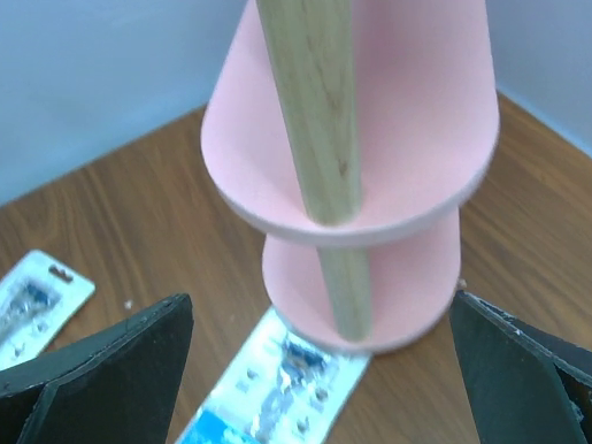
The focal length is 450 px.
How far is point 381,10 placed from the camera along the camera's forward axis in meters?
0.333

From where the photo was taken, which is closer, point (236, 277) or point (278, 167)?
point (278, 167)

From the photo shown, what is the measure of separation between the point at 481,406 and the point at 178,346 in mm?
89

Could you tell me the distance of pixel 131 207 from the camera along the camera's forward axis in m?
0.529

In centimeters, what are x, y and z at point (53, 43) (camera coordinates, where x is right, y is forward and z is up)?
(-26.0, 51.0, 19.1)

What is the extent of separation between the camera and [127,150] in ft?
1.928

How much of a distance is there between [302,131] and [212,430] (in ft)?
0.871

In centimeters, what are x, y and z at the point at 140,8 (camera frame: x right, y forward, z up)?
(-17.3, 52.7, 23.8)

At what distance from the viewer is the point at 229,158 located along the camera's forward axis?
271mm

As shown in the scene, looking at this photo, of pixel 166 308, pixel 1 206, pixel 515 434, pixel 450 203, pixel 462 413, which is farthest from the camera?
pixel 1 206

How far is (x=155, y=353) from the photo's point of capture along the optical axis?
118 millimetres

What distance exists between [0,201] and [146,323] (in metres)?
0.593

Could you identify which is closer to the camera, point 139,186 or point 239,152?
point 239,152

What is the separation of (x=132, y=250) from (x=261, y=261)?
144mm

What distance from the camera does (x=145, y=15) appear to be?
1.758ft

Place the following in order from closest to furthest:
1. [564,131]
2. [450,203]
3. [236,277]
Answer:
[450,203], [236,277], [564,131]

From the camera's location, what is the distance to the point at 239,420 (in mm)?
367

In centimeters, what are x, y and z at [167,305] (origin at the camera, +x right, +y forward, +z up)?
(-3.7, 13.2, -2.4)

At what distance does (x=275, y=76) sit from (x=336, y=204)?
0.232ft

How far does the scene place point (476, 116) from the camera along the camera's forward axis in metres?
0.258

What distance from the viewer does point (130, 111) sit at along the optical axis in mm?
604

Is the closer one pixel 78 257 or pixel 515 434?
pixel 515 434

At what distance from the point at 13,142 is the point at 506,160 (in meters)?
0.569
